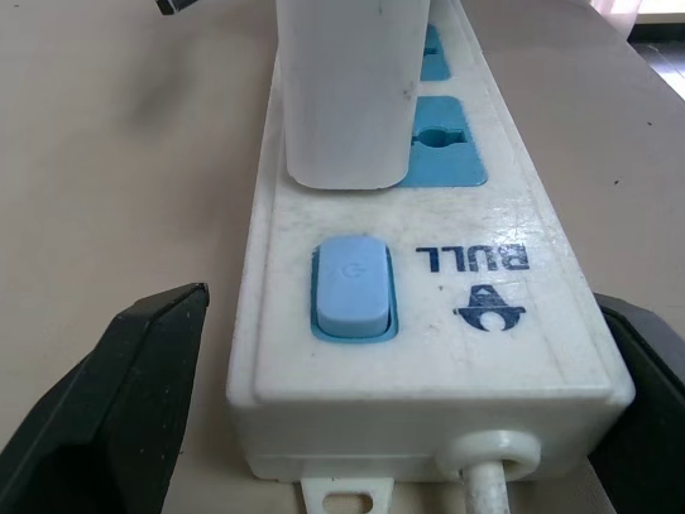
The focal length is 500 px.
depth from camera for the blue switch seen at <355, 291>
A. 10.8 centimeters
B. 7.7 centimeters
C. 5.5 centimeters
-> B
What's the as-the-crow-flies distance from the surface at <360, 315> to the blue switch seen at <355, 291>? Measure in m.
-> 0.005 meters
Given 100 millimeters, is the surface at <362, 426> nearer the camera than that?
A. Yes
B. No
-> A
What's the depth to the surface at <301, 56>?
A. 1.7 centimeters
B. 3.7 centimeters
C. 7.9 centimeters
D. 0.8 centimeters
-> C
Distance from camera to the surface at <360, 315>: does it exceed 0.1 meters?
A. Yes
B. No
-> B
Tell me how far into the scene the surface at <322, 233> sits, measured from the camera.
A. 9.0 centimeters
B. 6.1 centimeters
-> A
